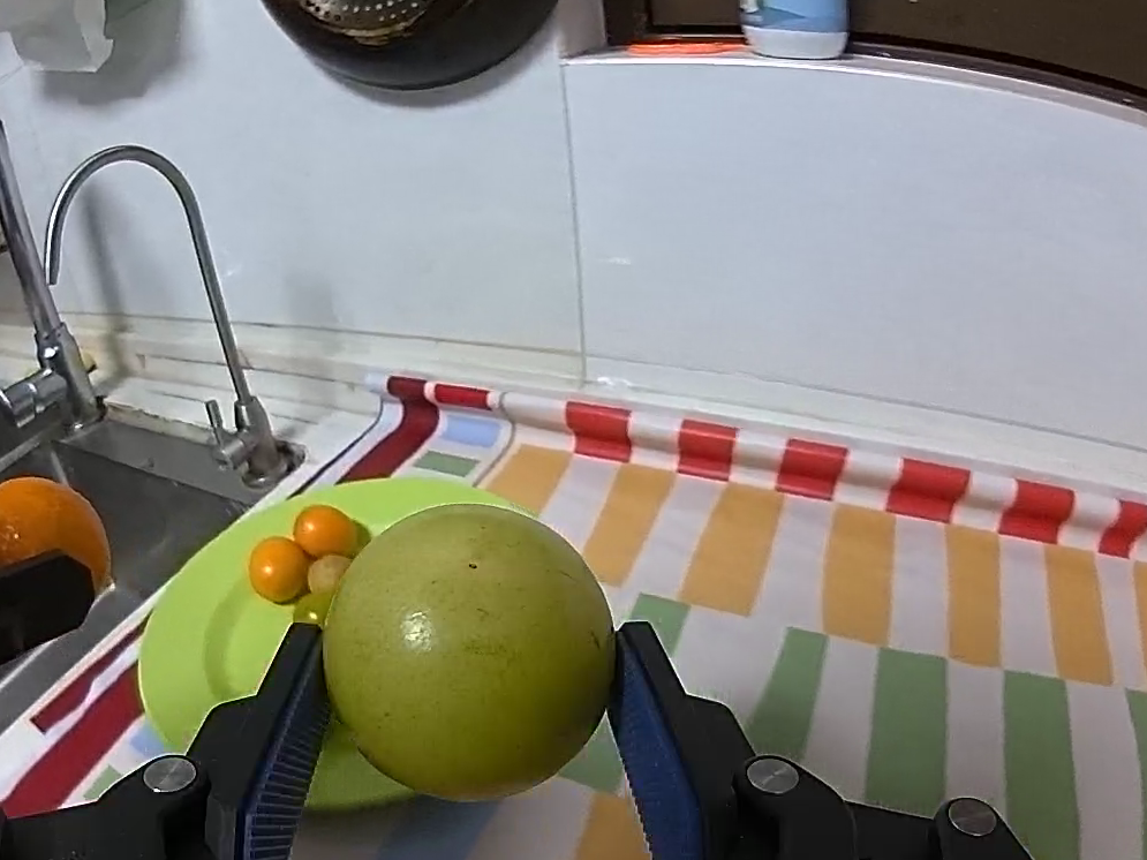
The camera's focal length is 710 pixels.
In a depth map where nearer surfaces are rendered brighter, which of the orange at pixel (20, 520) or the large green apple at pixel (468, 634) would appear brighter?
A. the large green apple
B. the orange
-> A
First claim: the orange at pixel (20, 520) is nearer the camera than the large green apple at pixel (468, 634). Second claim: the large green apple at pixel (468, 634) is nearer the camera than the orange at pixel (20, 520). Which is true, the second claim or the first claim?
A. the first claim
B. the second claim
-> B
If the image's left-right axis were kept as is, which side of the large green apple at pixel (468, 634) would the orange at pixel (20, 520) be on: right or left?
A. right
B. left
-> B
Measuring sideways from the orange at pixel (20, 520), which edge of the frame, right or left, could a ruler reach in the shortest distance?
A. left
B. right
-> A
